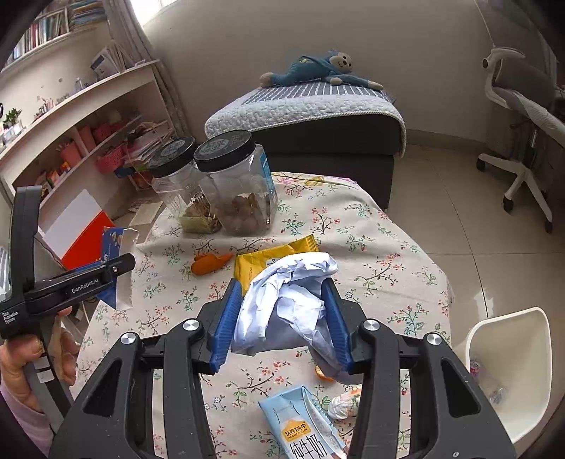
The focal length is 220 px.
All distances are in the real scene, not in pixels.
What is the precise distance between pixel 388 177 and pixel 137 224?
1127 mm

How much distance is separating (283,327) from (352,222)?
0.281 metres

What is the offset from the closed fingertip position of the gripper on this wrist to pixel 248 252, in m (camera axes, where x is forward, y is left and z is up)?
(0.207, 0.055, 0.002)

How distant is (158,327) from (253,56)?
46.28 inches

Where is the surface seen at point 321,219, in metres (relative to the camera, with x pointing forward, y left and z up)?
(0.360, -0.065, 0.018)

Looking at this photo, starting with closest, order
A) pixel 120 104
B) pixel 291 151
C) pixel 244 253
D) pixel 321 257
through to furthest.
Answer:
pixel 321 257 → pixel 244 253 → pixel 291 151 → pixel 120 104

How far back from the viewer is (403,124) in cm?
41.9

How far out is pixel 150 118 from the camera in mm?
1049

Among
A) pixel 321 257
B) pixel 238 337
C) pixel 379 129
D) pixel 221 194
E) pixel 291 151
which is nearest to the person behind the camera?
pixel 238 337

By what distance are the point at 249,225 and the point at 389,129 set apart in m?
0.395

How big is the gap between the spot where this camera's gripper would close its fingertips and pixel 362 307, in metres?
0.167

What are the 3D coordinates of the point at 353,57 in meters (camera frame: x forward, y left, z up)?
(0.753, -0.337, 0.822)

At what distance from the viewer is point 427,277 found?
25.2 centimetres

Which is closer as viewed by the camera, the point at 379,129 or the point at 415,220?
the point at 379,129

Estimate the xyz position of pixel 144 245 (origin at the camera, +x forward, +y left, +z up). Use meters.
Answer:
(0.402, 0.296, -0.032)

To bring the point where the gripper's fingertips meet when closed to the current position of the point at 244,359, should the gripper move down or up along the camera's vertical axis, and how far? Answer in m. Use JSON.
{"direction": "down", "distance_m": 0.121}

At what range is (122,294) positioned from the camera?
178 millimetres

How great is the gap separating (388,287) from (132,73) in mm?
1333

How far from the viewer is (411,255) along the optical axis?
28.4 centimetres

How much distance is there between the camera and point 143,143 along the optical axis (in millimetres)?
922

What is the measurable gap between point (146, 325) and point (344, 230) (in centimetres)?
35.6

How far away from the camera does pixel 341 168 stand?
0.569m

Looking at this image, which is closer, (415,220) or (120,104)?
(415,220)

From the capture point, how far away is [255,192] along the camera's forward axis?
315 mm

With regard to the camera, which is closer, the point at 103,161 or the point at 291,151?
the point at 291,151

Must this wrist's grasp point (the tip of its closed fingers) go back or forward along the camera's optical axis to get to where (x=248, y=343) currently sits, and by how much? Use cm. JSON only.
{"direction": "back", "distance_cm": 4.2}

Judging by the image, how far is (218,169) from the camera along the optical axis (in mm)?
273
